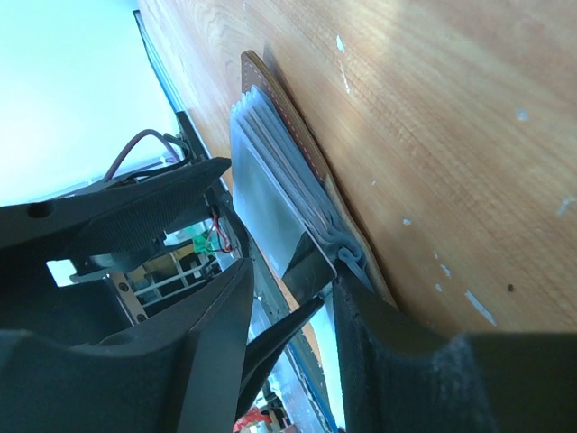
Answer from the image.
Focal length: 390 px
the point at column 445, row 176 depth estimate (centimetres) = 7.7
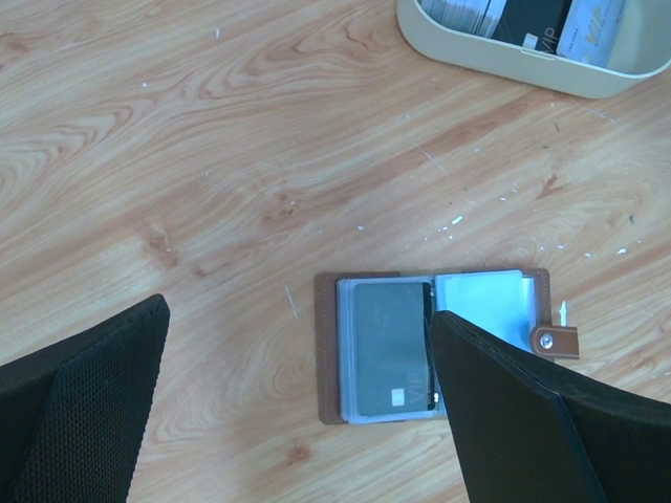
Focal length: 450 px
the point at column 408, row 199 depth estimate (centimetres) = 33.1
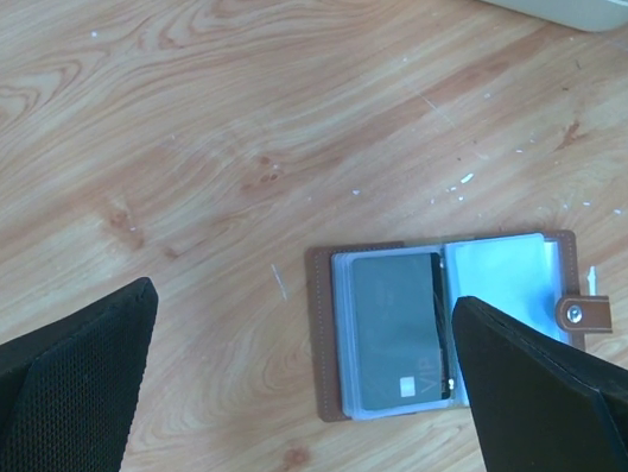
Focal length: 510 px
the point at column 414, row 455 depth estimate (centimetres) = 31.0
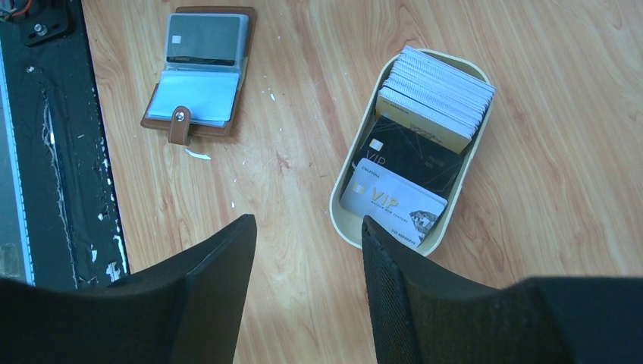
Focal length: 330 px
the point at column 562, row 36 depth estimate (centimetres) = 31.9
